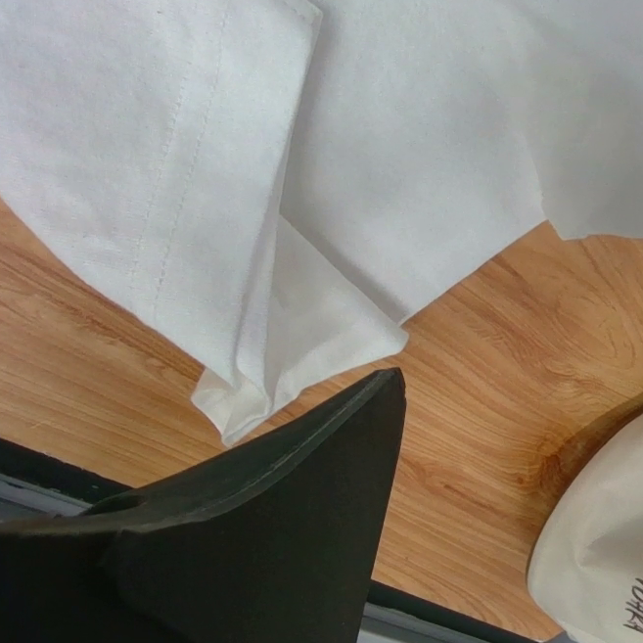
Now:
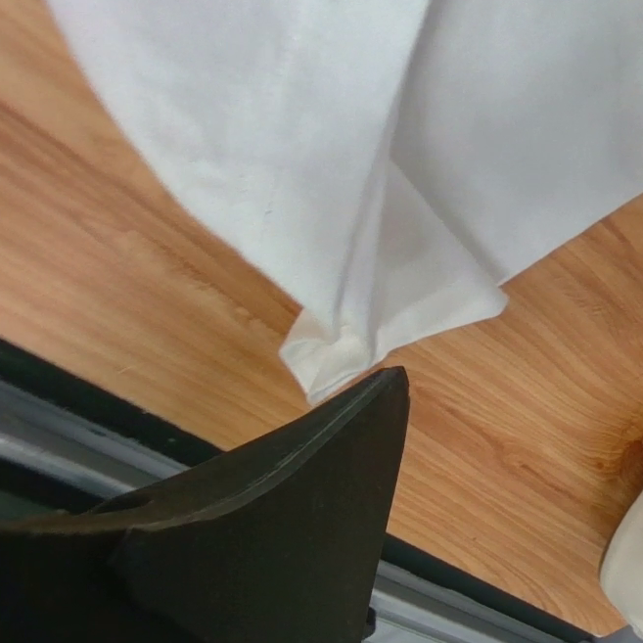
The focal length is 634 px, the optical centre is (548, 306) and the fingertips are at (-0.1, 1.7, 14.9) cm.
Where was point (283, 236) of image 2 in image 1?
[177, 300]
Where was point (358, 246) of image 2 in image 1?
[250, 304]
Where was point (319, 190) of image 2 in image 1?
[210, 255]
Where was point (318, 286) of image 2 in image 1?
[214, 344]
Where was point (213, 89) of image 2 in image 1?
[101, 170]
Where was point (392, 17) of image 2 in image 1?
[270, 96]
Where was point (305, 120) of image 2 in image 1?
[193, 193]
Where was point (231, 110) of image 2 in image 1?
[120, 187]
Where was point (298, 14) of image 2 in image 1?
[179, 97]
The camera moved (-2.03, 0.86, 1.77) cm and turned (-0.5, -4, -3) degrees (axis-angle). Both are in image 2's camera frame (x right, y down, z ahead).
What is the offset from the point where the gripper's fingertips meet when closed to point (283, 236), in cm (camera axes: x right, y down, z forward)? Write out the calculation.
Match in image 1: (177, 300)
Lens distortion: small
With the camera's turn undone = (177, 300) rotated by (0.5, 4, 3) degrees = (235, 277)
Parallax in x = 235 - 283 = -48 px
Pixels from centre = 235 - 548 = -313 px
Depth = (focal length * move right - pixels from centre * move ahead) / parallax = (634 * (-2.03) - (-313) * 1.77) / (-48) = (-1287.02 - (-554.01)) / (-48) = -733.01 / (-48) = 15.3 cm
Right of the camera = (x - centre x) * depth / focal length = (283 - 548) * 15.3 / 634 = -6.4 cm
Down from the camera = (y - centre y) * depth / focal length = (236 - 306) * 15.3 / 634 = -1.7 cm
From the fingertips = (right, down, depth) - fingertips = (-6.4, -1.7, 15.3) - (-0.1, 1.7, 14.9) = (-6.3, -3.4, 0.4) cm
Is that point where the fingertips would close? no
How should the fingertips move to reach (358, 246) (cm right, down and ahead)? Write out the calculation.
Match in image 1: (250, 304)
Lens distortion: small
With the camera's turn undone = (250, 304) rotated by (0.5, 4, 3) degrees = (303, 285)
Parallax in x = 303 - 358 = -55 px
Pixels from centre = 303 - 548 = -245 px
Depth = (focal length * move right - pixels from centre * move ahead) / parallax = (634 * (-2.03) - (-245) * 1.77) / (-55) = (-1287.02 - (-433.65)) / (-55) = -853.37 / (-55) = 15.5 cm
Right of the camera = (x - centre x) * depth / focal length = (358 - 548) * 15.5 / 634 = -4.6 cm
Down from the camera = (y - centre y) * depth / focal length = (246 - 306) * 15.5 / 634 = -1.5 cm
From the fingertips = (right, down, depth) - fingertips = (-4.6, -1.5, 15.5) - (-0.1, 1.7, 14.9) = (-4.5, -3.2, 0.6) cm
Is that point where the fingertips would close? no
